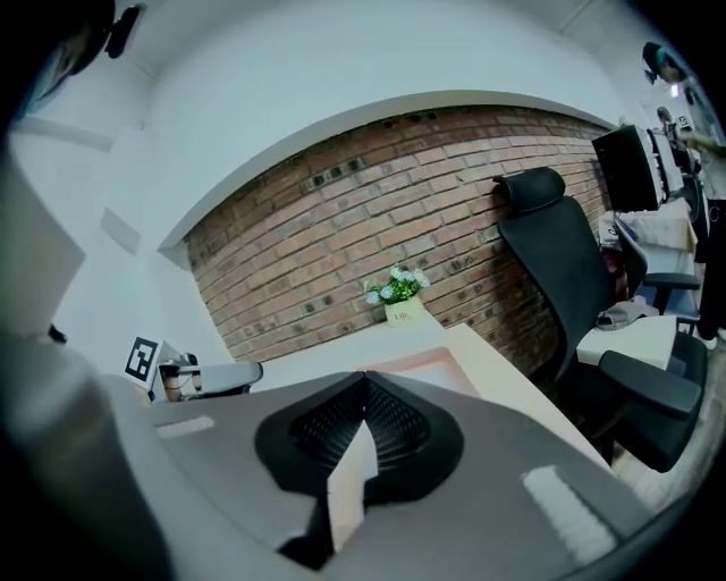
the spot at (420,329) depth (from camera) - 45.4 centimeters
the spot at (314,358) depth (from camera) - 55.1 centimeters
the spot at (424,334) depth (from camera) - 42.3 centimeters
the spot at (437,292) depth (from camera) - 59.4 centimeters
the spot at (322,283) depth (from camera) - 60.2 centimeters
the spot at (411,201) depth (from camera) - 54.2 centimeters
